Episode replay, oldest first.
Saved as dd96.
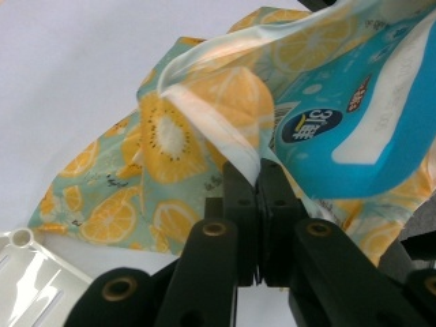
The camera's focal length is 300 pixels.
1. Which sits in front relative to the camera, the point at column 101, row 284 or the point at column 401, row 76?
the point at column 101, row 284
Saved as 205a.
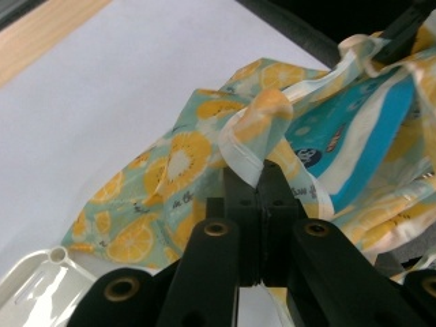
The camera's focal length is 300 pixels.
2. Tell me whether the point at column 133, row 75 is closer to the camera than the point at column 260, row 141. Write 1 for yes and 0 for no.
0
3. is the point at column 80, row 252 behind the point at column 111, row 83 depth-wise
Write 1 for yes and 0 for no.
0
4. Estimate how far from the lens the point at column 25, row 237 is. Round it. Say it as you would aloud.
thirty centimetres
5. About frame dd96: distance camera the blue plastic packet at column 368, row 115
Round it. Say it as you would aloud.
thirteen centimetres
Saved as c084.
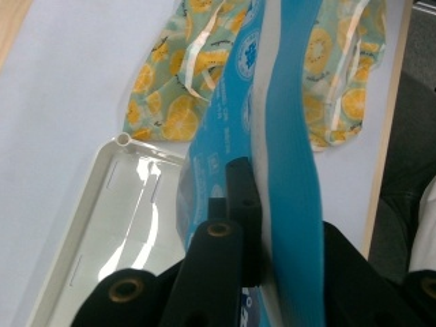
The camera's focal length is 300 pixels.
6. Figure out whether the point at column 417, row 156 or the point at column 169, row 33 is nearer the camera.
the point at column 169, row 33
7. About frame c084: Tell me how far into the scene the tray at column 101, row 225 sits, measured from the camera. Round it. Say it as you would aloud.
thirty-five centimetres
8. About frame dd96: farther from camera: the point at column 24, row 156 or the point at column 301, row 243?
the point at column 24, row 156
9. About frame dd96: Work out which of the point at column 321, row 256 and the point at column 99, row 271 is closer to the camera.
the point at column 321, row 256
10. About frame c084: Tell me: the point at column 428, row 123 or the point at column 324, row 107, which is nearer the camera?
the point at column 324, row 107
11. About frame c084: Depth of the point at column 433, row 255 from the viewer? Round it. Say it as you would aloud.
forty-two centimetres
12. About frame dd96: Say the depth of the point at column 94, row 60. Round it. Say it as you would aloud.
thirty-two centimetres
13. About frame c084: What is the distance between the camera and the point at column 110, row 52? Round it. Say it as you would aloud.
thirty-nine centimetres
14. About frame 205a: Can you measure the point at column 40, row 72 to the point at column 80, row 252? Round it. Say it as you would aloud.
twenty-two centimetres
